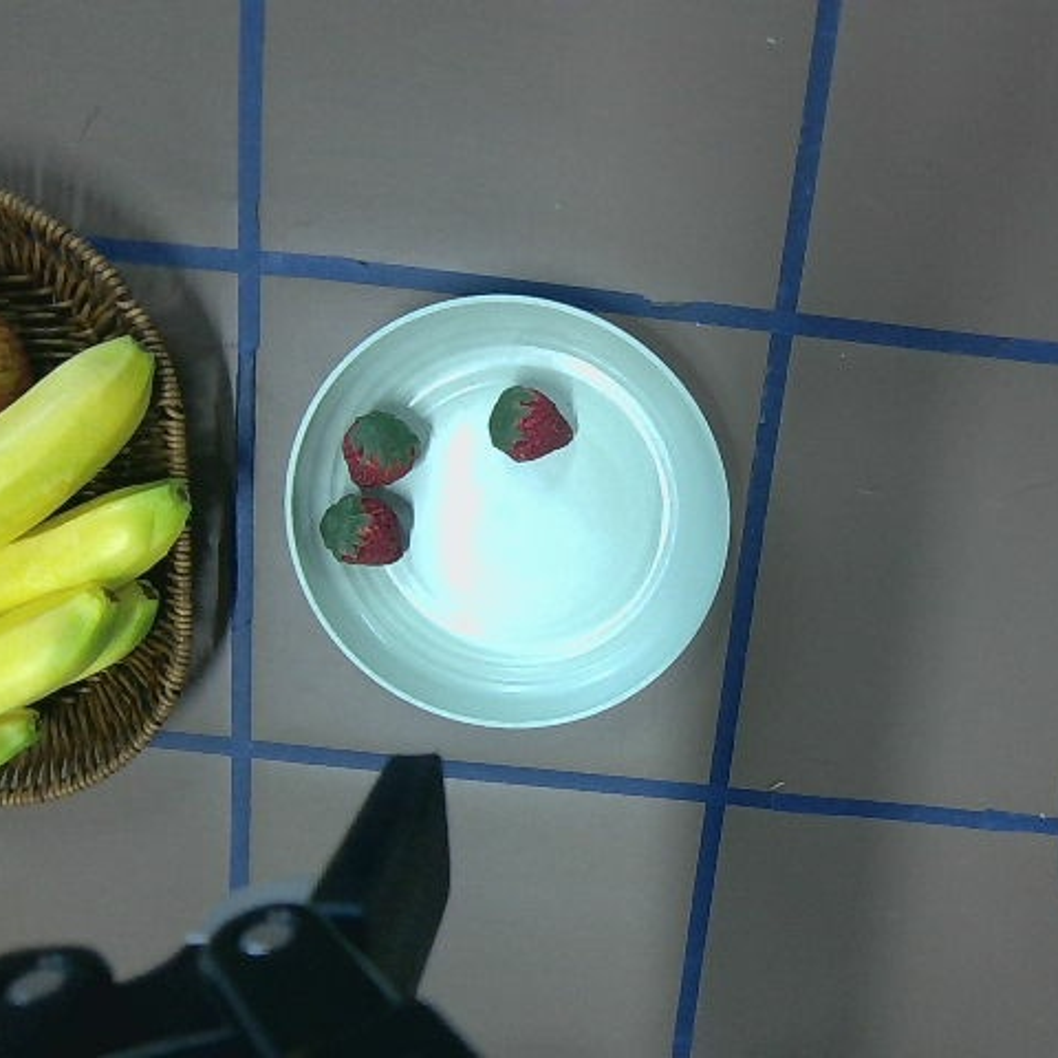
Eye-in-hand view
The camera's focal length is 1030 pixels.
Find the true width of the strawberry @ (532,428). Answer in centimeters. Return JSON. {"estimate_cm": 3.1}
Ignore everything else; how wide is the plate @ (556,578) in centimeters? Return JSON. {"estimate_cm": 19.6}
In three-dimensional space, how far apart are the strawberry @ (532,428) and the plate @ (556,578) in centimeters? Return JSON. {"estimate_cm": 7.8}
